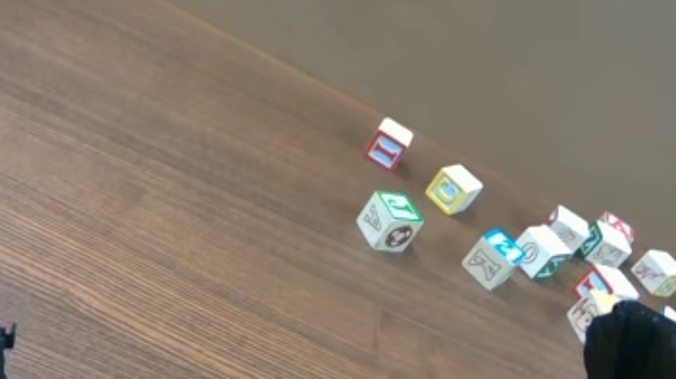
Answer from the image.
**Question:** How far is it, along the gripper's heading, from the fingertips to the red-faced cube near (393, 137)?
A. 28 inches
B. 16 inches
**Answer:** B.

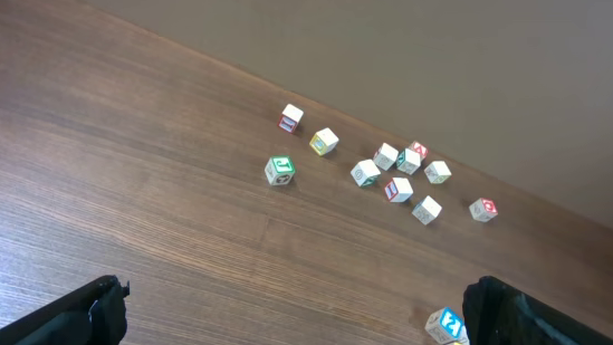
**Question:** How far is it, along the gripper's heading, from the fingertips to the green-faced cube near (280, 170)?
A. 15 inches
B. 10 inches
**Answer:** A.

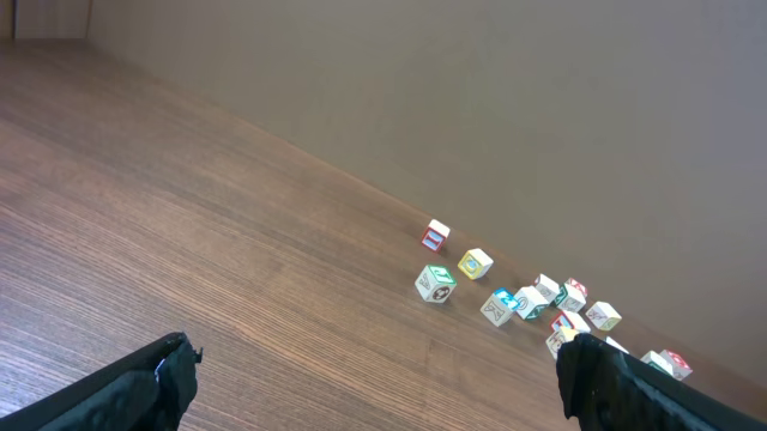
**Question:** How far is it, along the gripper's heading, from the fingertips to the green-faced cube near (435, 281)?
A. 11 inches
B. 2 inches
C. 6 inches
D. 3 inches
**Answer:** A.

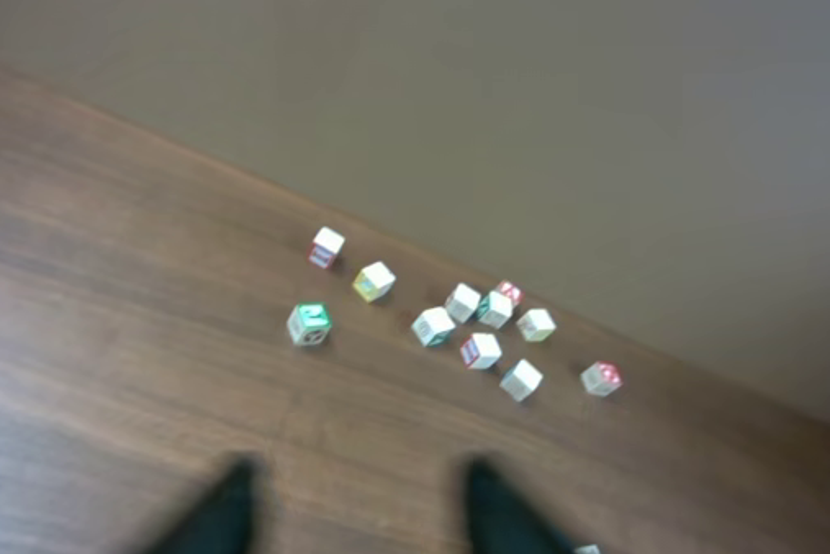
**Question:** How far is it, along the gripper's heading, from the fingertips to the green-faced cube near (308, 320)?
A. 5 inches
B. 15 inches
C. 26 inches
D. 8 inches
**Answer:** B.

